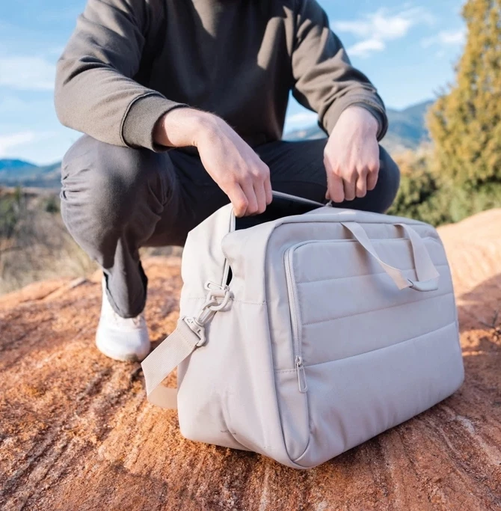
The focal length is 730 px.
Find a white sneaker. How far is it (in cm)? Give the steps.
Location: (121, 334)
Edge pixels: (102, 279), (140, 360)
Size in the image = sqrt((140 - 102)^2 + (360 - 279)^2) = 89 px
Actual size: about 16.7 cm
Depth = focal length * actual size / size in the image = 730 * 16.7 / 89 = 137.0 cm
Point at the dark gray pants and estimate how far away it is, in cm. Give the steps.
Location: (174, 202)
Edge pixels: (66, 220), (392, 163)
Size in the image = sqrt((392 - 66)^2 + (220 - 163)^2) = 331 px
Actual size: about 57.5 cm
Depth = focal length * actual size / size in the image = 730 * 57.5 / 331 = 126.8 cm
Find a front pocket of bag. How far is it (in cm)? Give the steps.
Location: (359, 299)
Edge pixels: (290, 310), (450, 286)
Size in the image = sqrt((450 - 290)^2 + (310 - 286)^2) = 162 px
Actual size: about 23.0 cm
Depth = focal length * actual size / size in the image = 730 * 23.0 / 162 = 103.6 cm
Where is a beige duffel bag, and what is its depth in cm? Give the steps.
Location: (309, 332)
Edge pixels: (145, 372), (452, 294)
Size in the image = sqrt((452 - 145)^2 + (372 - 294)^2) = 317 px
Actual size: about 44.4 cm
Depth = focal length * actual size / size in the image = 730 * 44.4 / 317 = 102.2 cm
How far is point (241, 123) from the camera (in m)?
1.460
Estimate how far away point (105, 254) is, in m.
1.262
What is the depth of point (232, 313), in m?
0.998
